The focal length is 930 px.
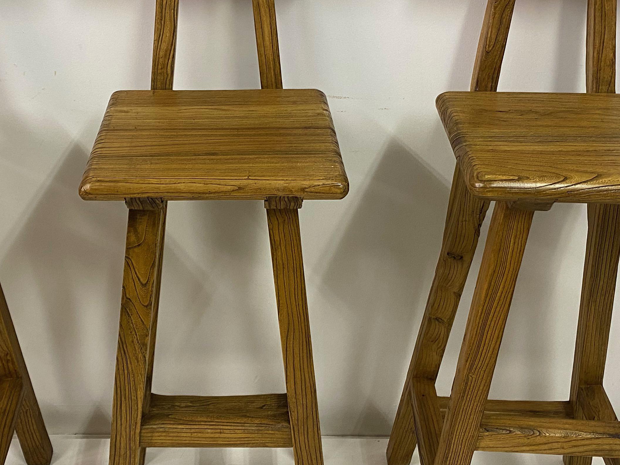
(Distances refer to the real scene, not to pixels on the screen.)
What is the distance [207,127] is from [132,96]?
196 millimetres

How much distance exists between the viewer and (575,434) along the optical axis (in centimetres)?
141

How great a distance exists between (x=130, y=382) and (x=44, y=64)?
612mm

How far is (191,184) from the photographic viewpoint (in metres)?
1.13

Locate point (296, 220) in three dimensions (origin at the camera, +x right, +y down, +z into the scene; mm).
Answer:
(-20, -16, 1279)

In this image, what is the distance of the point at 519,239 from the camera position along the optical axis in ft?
4.26

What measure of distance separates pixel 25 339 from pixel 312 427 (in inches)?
29.2

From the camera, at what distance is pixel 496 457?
1.93 m

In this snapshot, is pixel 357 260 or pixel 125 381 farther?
pixel 357 260

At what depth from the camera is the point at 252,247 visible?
5.89 feet

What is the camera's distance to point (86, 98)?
1636 mm

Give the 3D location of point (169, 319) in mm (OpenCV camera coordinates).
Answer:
(-285, 177, 1859)

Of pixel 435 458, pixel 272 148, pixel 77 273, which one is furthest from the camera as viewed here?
pixel 77 273

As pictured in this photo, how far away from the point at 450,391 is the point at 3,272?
91 centimetres

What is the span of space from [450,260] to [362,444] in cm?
54

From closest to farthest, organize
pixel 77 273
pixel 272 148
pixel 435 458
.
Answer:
pixel 272 148 < pixel 435 458 < pixel 77 273

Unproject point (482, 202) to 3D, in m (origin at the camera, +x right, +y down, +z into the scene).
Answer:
(0.28, -0.05, 1.56)

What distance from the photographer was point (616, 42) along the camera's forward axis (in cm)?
159

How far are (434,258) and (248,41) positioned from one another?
0.56 meters

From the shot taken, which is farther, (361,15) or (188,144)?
(361,15)

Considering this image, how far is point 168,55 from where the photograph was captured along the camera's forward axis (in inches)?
58.2

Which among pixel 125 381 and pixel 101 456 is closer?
pixel 125 381

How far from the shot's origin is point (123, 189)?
1.13 meters
